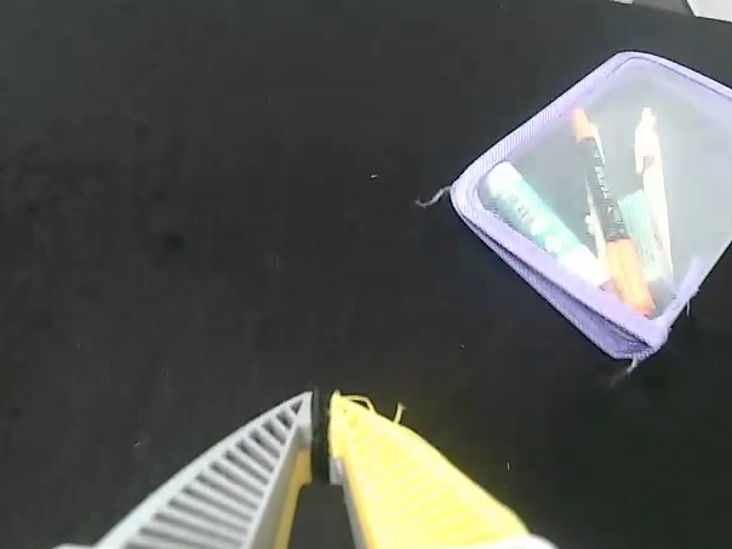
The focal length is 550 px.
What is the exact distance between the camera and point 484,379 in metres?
0.253

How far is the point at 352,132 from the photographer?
317mm

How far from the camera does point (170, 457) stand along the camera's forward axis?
21.5 centimetres

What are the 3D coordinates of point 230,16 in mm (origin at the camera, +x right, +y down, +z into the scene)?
(-87, -167, 353)

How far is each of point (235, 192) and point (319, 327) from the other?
0.087 metres

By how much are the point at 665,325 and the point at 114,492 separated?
24.7cm

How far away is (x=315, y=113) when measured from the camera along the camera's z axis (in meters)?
0.321

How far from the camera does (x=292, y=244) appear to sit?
0.896ft

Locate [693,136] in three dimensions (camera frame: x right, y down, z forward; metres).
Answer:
(0.204, -0.086, 0.350)

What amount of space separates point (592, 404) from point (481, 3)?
0.969ft

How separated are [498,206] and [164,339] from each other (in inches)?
7.15

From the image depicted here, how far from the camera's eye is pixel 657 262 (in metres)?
0.293

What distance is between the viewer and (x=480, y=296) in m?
0.275

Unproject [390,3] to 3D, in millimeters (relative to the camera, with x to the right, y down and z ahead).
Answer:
(17, -190, 385)

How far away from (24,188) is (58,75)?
8.0cm

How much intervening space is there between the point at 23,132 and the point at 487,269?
251 mm

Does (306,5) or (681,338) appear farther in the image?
(306,5)

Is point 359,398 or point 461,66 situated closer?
point 359,398

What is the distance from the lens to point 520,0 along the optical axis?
1.350ft

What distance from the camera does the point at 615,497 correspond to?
0.236 meters

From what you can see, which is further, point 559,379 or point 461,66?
point 461,66

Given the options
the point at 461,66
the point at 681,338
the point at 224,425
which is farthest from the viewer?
the point at 461,66

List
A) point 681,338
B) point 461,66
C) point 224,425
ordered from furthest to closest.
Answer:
point 461,66 → point 681,338 → point 224,425
